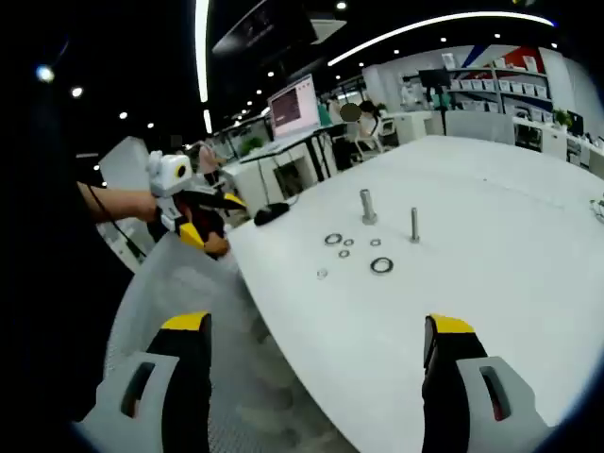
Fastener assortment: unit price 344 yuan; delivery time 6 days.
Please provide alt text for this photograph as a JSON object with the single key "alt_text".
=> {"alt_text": "Wide-angle view of bolts and washers on a white table in an office-like room, with yellow-tipped gripper fingers in the foreground."}
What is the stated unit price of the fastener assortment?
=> 344 yuan
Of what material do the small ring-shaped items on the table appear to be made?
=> They appear to be made of metal.
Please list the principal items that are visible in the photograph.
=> Bolts, washers, a white table, a laptop, gripper fingers, shelves, ceiling lights
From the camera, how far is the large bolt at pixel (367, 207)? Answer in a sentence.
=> It's roughly 0.365 m from the lens.
